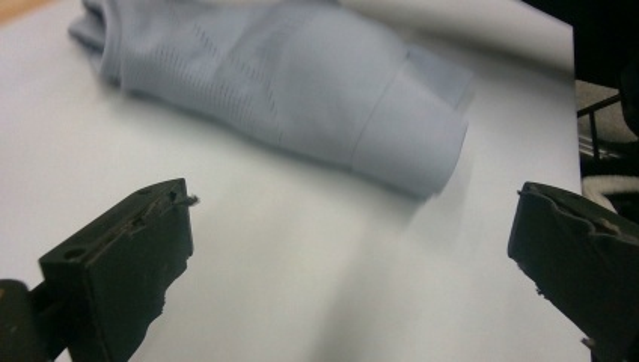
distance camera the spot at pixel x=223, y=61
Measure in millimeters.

around 217 mm

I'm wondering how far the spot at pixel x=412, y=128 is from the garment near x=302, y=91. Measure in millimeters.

around 73 mm

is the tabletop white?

yes, the tabletop is white.

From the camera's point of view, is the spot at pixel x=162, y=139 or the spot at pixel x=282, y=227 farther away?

the spot at pixel x=162, y=139

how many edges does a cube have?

twelve edges

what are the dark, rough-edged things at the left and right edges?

they look like the two fingers of a gripper.

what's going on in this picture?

a rolled or folded piece of grayish-blue knit fabric lies on a white table, with two dark gripper fingers reaching in from the sides.

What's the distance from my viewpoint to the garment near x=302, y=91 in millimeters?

around 209 mm

